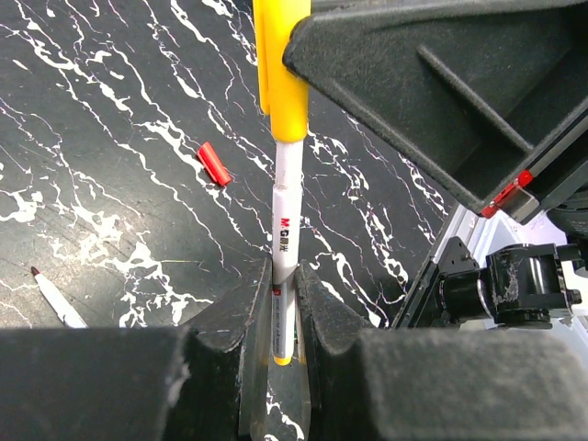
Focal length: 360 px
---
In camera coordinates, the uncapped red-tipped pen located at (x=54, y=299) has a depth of 9 in.
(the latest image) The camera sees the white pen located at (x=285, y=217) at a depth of 5 in.
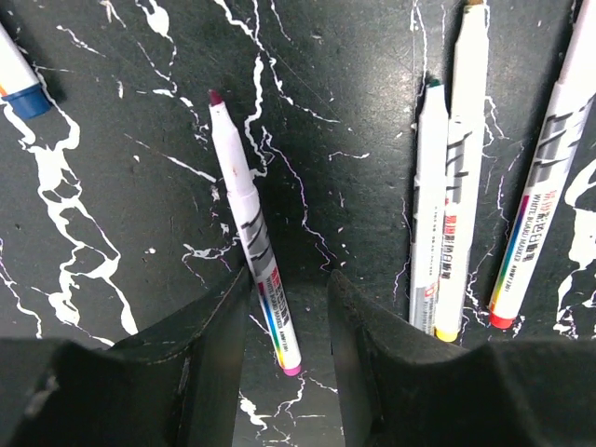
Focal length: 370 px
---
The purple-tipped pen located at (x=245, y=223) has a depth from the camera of 5 in.
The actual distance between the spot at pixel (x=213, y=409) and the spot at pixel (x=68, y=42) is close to 4 in.
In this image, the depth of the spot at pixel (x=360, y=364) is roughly 3 in.
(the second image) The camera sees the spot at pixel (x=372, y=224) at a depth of 5 in.
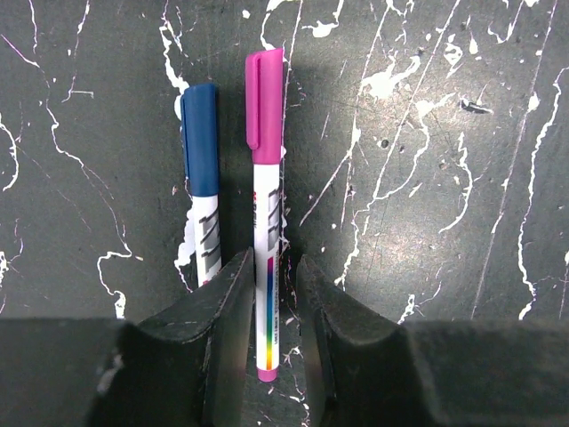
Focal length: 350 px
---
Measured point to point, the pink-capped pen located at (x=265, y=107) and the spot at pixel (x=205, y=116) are 1 in apart.
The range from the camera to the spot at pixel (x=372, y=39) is 5 in.
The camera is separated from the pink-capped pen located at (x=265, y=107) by 5 in.
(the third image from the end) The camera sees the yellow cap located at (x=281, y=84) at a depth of 4 in.
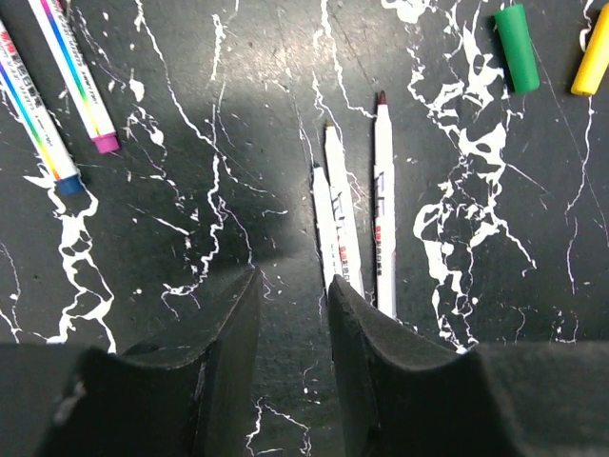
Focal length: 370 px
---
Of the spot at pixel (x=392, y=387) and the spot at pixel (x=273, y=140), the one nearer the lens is the spot at pixel (x=392, y=387).
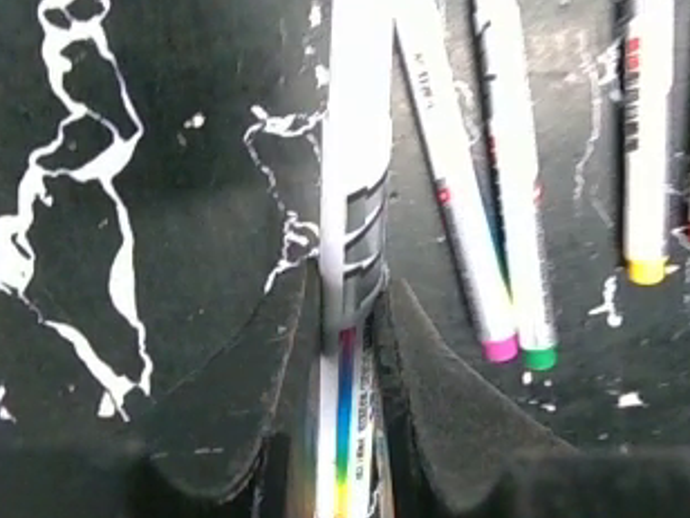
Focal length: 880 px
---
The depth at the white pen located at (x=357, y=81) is 5 in.
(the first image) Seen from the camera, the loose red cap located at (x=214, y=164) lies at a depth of 13 in.
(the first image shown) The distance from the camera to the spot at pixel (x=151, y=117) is 13 in.
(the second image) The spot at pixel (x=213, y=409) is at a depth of 3 in.
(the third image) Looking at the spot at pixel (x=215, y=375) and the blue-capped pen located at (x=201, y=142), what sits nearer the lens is the spot at pixel (x=215, y=375).
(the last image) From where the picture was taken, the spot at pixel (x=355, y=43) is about 4 in away.
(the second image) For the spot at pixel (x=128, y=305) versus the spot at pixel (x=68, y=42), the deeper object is the spot at pixel (x=128, y=305).
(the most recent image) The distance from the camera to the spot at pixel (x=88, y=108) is 8 in.
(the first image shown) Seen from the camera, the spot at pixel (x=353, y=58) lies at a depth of 4 in.
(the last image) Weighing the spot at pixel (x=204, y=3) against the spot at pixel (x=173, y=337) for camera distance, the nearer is the spot at pixel (x=204, y=3).
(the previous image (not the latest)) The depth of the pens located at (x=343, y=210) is 8 in.
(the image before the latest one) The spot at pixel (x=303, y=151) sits 7 in from the camera.
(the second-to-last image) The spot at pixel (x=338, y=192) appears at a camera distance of 7 in.
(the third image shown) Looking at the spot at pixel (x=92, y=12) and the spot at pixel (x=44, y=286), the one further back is the spot at pixel (x=44, y=286).
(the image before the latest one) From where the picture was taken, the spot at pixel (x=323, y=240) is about 8 in away.
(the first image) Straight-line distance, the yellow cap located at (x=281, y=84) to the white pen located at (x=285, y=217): 2 in.
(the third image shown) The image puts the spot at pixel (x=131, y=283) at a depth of 6 in.
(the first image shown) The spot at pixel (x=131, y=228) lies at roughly 11 in from the camera.
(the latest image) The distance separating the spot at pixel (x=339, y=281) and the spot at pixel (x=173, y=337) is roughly 4 in.
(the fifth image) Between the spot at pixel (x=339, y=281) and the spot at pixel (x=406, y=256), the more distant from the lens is the spot at pixel (x=406, y=256).
